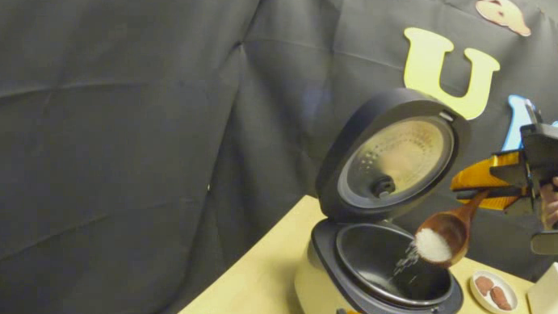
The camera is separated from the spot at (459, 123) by 33.9 cm.
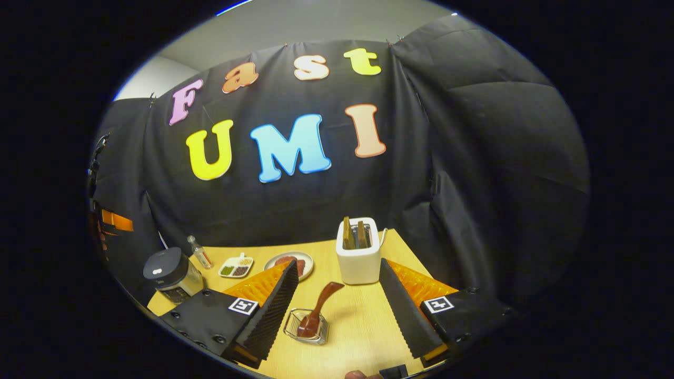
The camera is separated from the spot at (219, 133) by 65.6 cm.
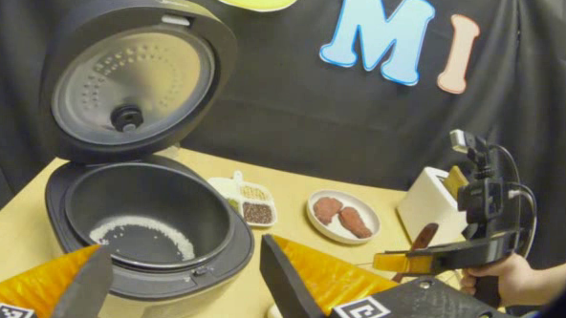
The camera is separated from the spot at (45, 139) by 30.1 cm.
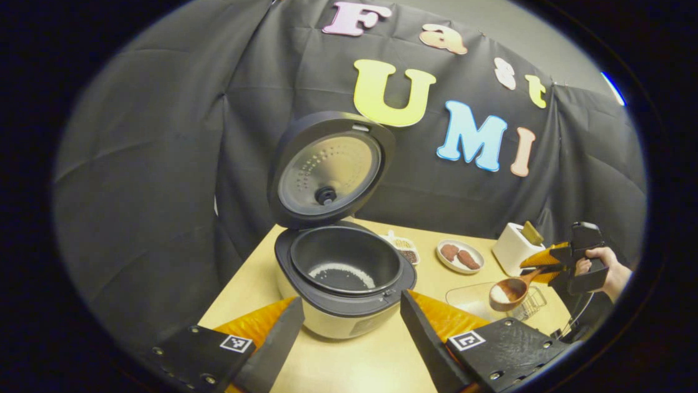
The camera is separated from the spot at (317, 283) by 29.4 cm.
